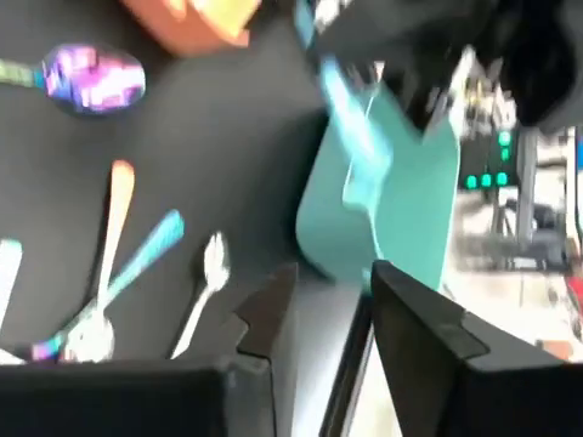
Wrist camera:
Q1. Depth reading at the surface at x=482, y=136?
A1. Approximately 341.1 cm.

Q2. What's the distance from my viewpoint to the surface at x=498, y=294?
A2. Approximately 327.8 cm.

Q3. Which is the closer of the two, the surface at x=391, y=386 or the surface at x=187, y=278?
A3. The surface at x=391, y=386.

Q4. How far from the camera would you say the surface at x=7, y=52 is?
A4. Approximately 26.3 cm.

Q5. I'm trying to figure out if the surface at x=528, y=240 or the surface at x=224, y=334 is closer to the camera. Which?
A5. The surface at x=224, y=334.

